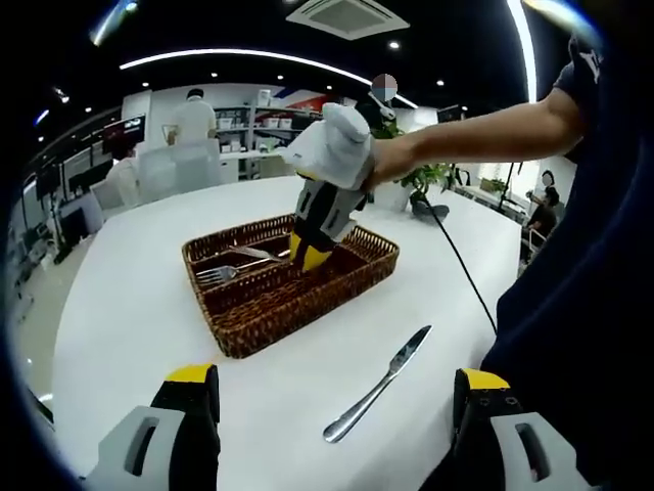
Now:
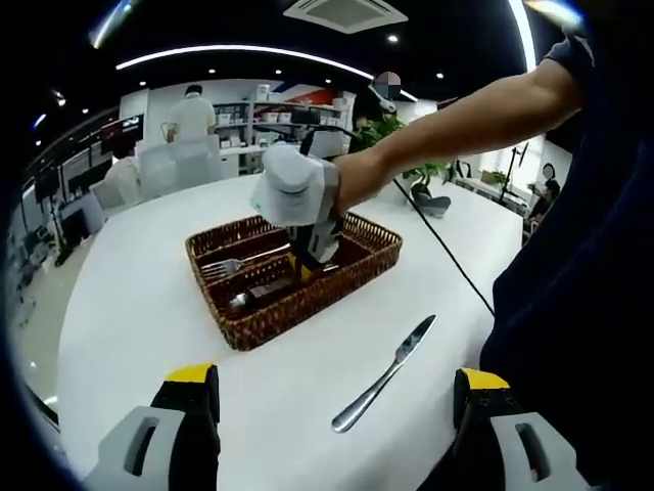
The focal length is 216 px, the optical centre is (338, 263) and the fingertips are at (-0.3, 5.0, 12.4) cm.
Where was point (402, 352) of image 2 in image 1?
[396, 363]
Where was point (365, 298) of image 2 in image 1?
[360, 307]
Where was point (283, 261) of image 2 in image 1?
[278, 269]
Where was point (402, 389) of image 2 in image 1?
[398, 396]
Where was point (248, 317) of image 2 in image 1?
[242, 326]
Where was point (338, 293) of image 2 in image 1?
[333, 302]
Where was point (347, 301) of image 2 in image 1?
[342, 310]
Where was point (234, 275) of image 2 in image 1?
[229, 283]
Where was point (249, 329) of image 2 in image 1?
[242, 338]
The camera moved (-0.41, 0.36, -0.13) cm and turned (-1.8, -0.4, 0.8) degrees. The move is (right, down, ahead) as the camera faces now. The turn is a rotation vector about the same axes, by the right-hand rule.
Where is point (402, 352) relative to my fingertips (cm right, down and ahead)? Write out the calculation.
Match in image 1: (396, 363)
Lens distortion: small
With the camera's turn undone = (396, 363) rotated by (1.8, 0.4, -0.8) degrees = (398, 354)
Parallax in x = 398 - 402 = -4 px, too small to triangulate
Estimated depth: about 25.2 cm
Right of the camera: about 8.1 cm
Down from the camera: about 11.4 cm
From the fingertips = (right, down, depth) - fingertips = (8.1, 11.4, 25.2) - (-0.3, 5.0, 12.4) = (8.4, 6.4, 12.8) cm
Would the fingertips close on that exact spot? no
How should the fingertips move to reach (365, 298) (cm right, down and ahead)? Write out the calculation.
Match in image 1: (360, 307)
Lens distortion: small
With the camera's turn undone = (360, 307) rotated by (1.8, 0.4, -0.8) degrees = (362, 300)
Parallax in x = 362 - 365 = -3 px, too small to triangulate
Estimated depth: about 33.1 cm
Right of the camera = (x - centre x) * depth / focal length = (365 - 338) * 33.1 / 216 = 4.1 cm
Down from the camera = (y - centre y) * depth / focal length = (298 - 263) * 33.1 / 216 = 5.4 cm
From the fingertips = (right, down, depth) - fingertips = (4.1, 5.4, 33.1) - (-0.3, 5.0, 12.4) = (4.4, 0.4, 20.7) cm
Would the fingertips close on that exact spot? no
